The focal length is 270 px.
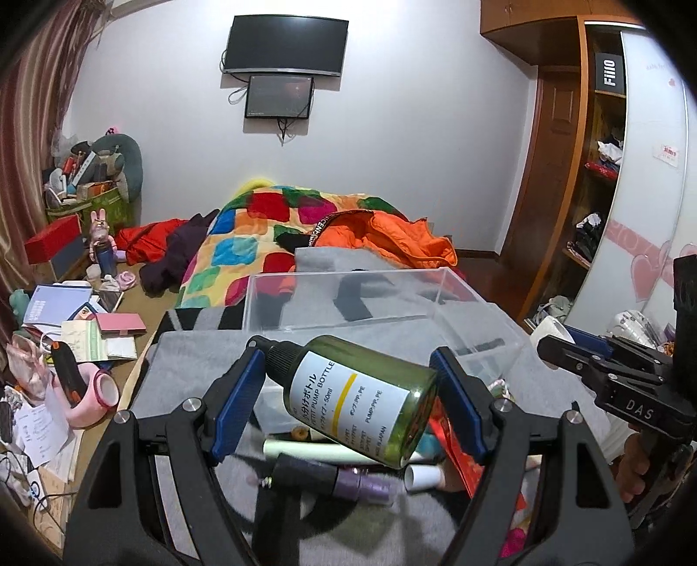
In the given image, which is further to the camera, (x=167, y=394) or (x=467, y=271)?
(x=467, y=271)

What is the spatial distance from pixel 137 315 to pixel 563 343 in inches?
35.66

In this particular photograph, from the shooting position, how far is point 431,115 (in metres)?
1.59

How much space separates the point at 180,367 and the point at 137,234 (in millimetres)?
1067

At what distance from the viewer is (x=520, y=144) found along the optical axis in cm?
182.8

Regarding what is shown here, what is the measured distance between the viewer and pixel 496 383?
221 millimetres

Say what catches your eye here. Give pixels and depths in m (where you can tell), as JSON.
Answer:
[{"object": "purple tube", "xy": [348, 483], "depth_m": 0.145}, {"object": "clear plastic bin", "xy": [314, 300]}, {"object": "green pump bottle", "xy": [361, 400], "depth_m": 0.080}]

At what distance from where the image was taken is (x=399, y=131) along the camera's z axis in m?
1.63

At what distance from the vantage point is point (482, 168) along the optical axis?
74.82 inches

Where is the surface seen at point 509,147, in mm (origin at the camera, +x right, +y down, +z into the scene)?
(1420, -1179, 1835)

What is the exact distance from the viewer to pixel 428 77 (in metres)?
1.43

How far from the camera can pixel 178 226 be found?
0.99 metres

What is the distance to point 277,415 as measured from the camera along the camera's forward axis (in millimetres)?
185

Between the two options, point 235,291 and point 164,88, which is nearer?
point 235,291

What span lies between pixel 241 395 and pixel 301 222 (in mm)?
837

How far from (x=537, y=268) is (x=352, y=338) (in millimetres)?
2160

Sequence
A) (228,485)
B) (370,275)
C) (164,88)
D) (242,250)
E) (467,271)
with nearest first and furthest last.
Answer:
(228,485) → (370,275) → (242,250) → (164,88) → (467,271)

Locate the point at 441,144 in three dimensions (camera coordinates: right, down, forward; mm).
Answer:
(689, -1023, 1736)
